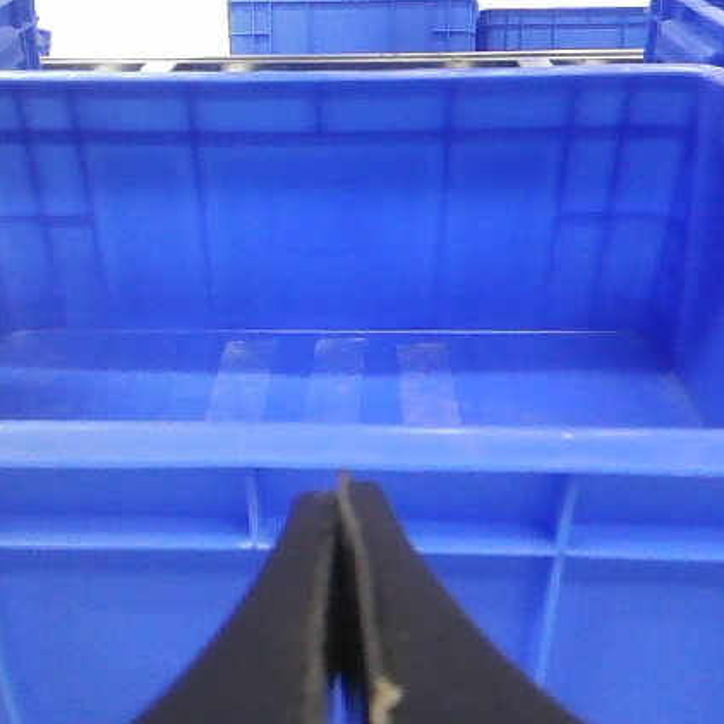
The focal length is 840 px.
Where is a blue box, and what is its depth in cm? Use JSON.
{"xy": [508, 30], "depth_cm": 176.4}
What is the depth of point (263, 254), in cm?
49.7
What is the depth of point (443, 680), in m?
0.07
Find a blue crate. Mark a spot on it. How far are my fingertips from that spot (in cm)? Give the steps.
Where the fingertips would meet: pixel (344, 551), depth: about 11.7 cm
Blue crate: pixel (405, 14), depth: about 144.8 cm
Forward = object depth - fingertip depth = 144.8 - 11.7 = 133.1 cm
Right of the fingertips: about 13.9 cm
Down from the fingertips: about -55.3 cm
Straight-line distance = sqrt(forward^2 + right^2 + down^2) = sqrt(133.1^2 + 13.9^2 + (-55.3)^2) = 144.8 cm
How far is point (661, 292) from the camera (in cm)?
49.1
